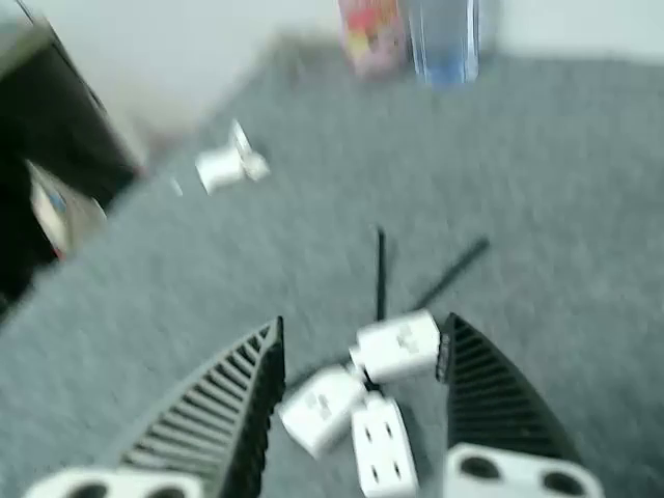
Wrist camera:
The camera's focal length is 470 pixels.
**Question:** quick q: pixel (457, 259) farther from cam than pixel (659, 333)? Return JSON.
**Answer:** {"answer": true}

**Question:** Say how much deeper pixel (21, 323) sits than pixel (390, 339). Measure in millimeters. Return JSON.
**Answer:** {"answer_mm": 123}

**Question:** camera to pixel (244, 398) longer than camera to pixel (387, 349)? Return JSON.
**Answer:** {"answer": false}

